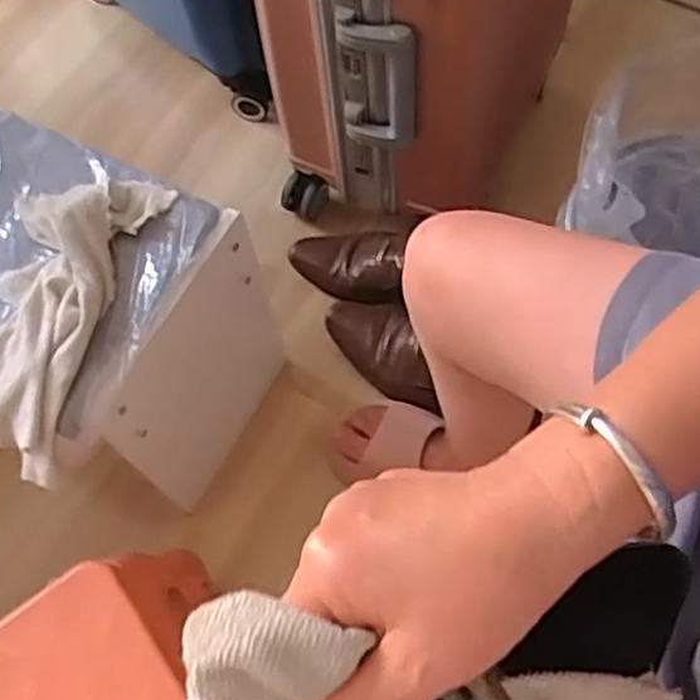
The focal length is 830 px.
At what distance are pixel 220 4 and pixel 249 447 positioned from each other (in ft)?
1.891

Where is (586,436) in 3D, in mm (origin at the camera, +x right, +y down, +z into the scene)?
(74, 27, 262)

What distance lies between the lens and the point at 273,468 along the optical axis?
102.0 cm

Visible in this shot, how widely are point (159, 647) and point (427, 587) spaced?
511mm

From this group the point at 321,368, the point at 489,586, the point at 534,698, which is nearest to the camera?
the point at 489,586

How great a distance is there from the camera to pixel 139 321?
685mm

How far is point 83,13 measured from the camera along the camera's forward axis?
56.28 inches

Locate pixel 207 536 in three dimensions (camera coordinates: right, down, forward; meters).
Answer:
(-0.166, 0.216, 0.984)

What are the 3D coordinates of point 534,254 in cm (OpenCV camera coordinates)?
(12.1, -6.3, 53.9)

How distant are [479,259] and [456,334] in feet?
0.198

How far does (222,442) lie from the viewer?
1020 millimetres

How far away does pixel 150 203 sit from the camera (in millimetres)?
730

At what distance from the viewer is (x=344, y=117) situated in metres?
0.889

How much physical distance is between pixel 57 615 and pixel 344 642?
520 millimetres

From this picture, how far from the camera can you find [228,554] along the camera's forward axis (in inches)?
38.82

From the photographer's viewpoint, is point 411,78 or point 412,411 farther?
point 412,411

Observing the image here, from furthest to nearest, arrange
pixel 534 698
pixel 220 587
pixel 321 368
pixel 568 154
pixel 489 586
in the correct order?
pixel 568 154
pixel 321 368
pixel 220 587
pixel 534 698
pixel 489 586

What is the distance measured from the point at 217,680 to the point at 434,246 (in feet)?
1.279

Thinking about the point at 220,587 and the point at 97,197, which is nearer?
the point at 97,197

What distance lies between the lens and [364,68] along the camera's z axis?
0.809 m

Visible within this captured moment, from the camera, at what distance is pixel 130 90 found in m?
1.530

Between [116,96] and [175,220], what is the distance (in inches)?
37.43

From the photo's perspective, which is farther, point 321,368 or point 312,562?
point 321,368
